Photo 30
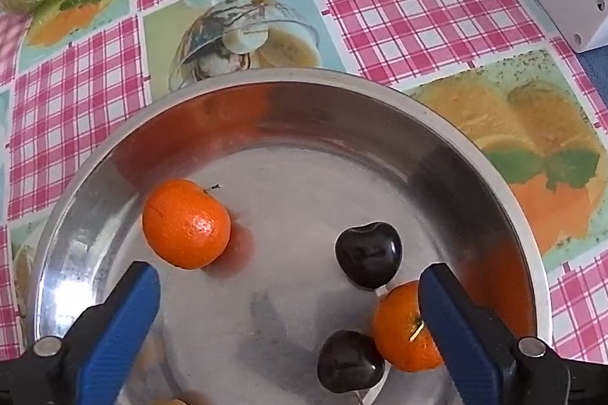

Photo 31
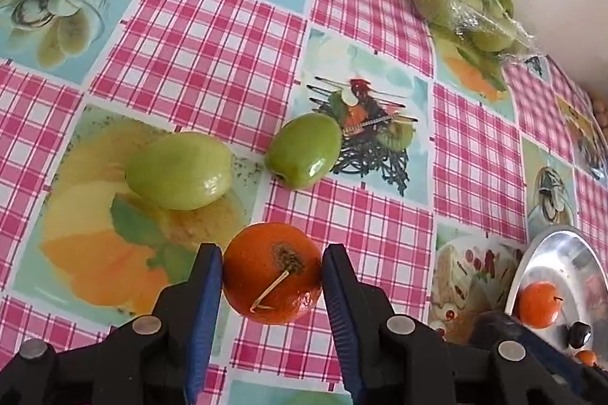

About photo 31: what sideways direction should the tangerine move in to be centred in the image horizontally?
Left
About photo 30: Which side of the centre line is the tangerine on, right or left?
Left
